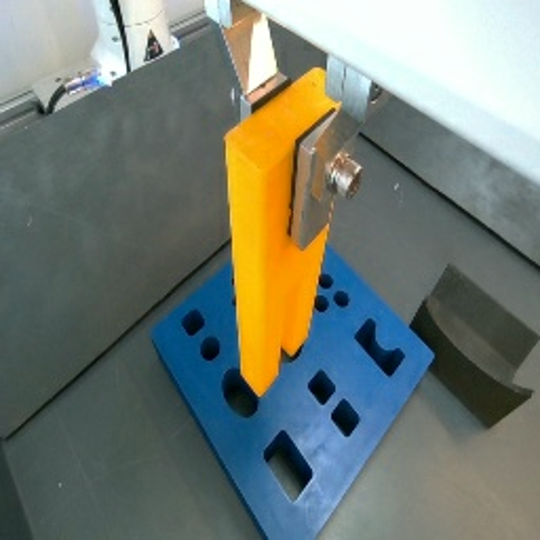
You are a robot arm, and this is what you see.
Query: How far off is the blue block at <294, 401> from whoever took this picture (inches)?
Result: approx. 13.4 in
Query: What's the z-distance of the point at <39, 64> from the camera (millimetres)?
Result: approx. 644 mm
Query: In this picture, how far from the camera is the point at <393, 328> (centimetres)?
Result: approx. 38.2 cm
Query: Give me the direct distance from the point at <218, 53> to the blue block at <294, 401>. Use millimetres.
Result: approx. 366 mm
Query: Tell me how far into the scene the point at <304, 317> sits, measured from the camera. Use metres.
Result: approx. 0.228 m
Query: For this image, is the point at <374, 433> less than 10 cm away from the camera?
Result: nope
